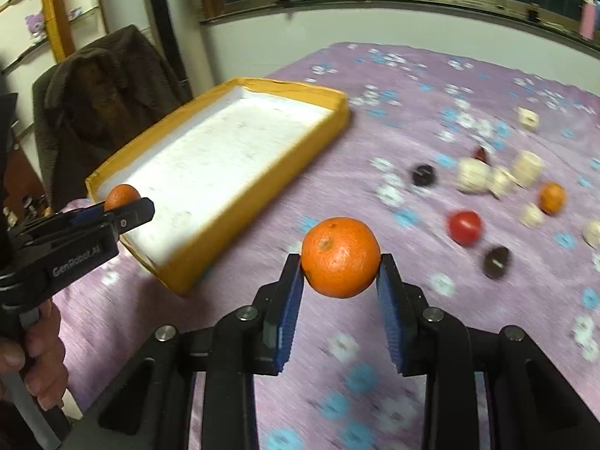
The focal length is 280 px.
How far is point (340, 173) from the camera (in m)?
0.290
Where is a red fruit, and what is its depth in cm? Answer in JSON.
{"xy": [464, 224], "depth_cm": 19.9}
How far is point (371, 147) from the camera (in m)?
0.319
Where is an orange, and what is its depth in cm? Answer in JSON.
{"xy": [340, 250], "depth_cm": 10.2}
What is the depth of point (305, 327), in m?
0.172
